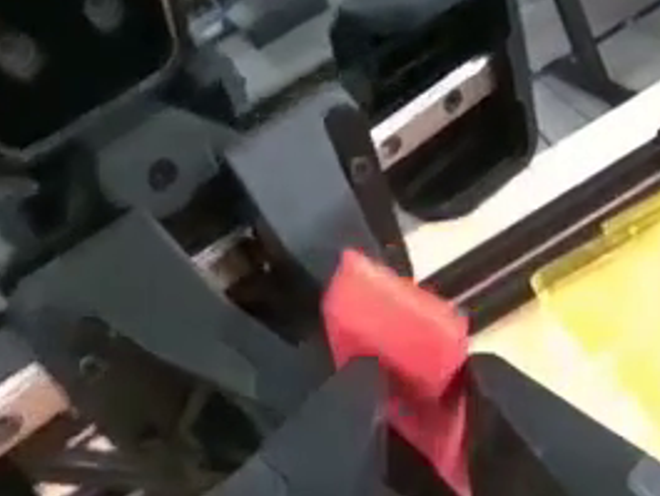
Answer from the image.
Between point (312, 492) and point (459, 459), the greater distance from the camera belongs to point (459, 459).
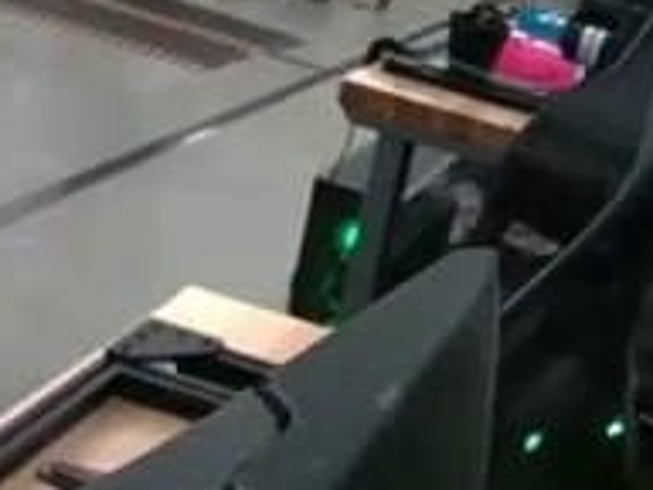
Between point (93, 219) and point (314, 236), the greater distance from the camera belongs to point (93, 219).
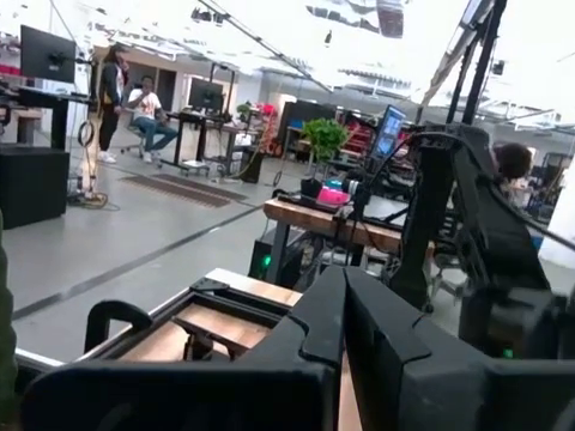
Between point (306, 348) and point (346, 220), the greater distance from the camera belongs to point (346, 220).
